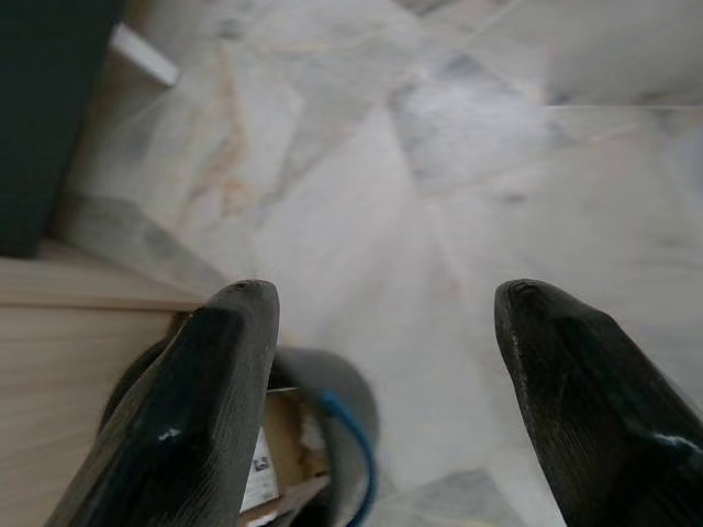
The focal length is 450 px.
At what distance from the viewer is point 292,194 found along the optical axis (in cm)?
78.6

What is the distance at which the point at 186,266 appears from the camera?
819 mm

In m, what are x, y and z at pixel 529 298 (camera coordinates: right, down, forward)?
(0.034, 0.007, 0.086)

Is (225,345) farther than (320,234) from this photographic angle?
No

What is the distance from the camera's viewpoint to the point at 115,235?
85.9 centimetres

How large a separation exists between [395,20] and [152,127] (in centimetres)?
50.4

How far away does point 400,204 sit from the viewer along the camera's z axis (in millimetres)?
720

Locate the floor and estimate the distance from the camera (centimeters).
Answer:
(419,187), 71.6 centimeters

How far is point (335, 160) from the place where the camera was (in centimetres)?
77.3

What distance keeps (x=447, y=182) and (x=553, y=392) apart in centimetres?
65.7

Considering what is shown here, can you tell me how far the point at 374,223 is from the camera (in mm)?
730

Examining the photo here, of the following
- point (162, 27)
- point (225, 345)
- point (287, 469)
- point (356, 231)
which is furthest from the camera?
point (162, 27)

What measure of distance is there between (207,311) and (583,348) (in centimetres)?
6.0

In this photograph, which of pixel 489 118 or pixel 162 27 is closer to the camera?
pixel 489 118

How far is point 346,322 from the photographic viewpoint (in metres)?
0.71

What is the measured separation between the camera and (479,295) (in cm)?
66.3

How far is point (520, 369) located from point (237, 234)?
757 millimetres

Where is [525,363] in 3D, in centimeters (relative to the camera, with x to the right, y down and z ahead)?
(3.3, 1.9, 8.5)
